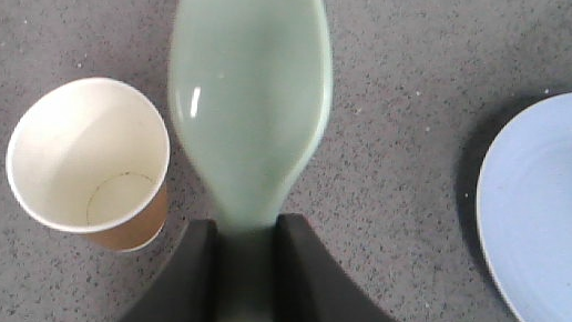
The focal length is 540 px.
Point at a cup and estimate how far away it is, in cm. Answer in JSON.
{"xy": [89, 150], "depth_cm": 37.7}
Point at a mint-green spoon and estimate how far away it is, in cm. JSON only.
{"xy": [251, 50], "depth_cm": 12.3}
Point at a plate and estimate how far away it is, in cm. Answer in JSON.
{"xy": [544, 175], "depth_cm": 42.5}
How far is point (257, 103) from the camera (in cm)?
12.1
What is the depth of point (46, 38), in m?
0.48
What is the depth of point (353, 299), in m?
0.08
